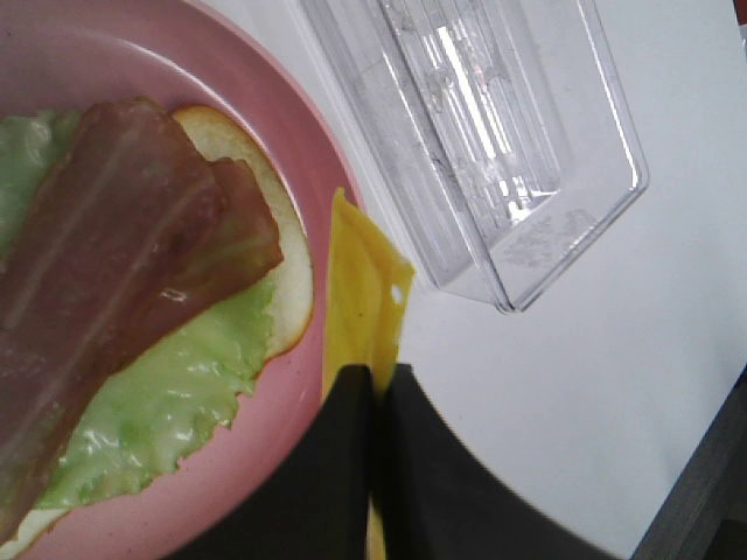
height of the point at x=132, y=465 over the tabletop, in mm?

32

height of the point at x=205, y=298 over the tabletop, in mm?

35

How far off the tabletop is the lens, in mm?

223

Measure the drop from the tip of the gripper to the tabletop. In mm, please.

125

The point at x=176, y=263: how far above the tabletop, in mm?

38

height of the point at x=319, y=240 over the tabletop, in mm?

19

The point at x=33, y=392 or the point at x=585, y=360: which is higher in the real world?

point at x=33, y=392

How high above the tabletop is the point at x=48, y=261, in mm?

36

